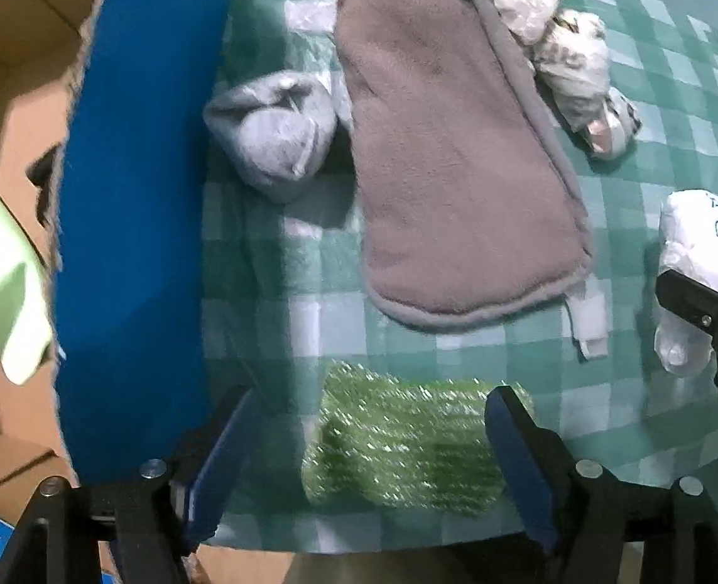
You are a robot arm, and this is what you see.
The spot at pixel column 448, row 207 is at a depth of 15.5 centimetres.
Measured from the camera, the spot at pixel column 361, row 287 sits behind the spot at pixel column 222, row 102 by 4.1 centimetres.
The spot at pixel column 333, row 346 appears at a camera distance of 18.4 centimetres.
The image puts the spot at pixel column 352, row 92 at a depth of 15.2 centimetres.
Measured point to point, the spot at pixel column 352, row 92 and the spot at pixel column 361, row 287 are 9.0 centimetres apart.
